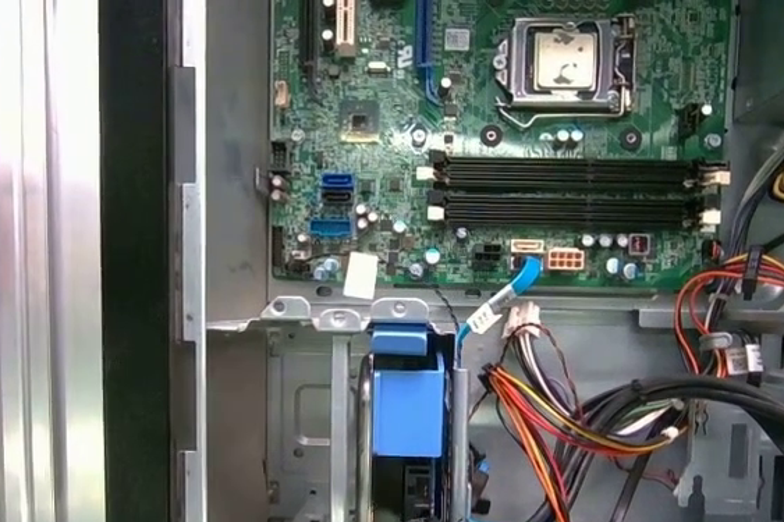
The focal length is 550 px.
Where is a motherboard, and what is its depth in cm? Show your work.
Position in the image: (457, 138)
Endpoints: (272, 141), (723, 145)
Span in pixels = √((723 − 272)² + (145 − 141)²) = 451 px
Physical span ≈ 24.6 cm
Distance from the camera = focal length × physical span ÷ span in pixels = 550 × 24.6 ÷ 451 = 30.0 cm
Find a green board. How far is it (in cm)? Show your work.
Position in the image: (680, 34)
Endpoints: (286, 143), (708, 143)
Span in pixels = 708 − 286 = 422 px
Physical span ≈ 23.2 cm
Distance from the camera = focal length × physical span ÷ span in pixels = 550 × 23.2 ÷ 422 = 30.2 cm
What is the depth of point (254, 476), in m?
0.29
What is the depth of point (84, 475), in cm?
34.1
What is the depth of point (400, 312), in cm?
16.7
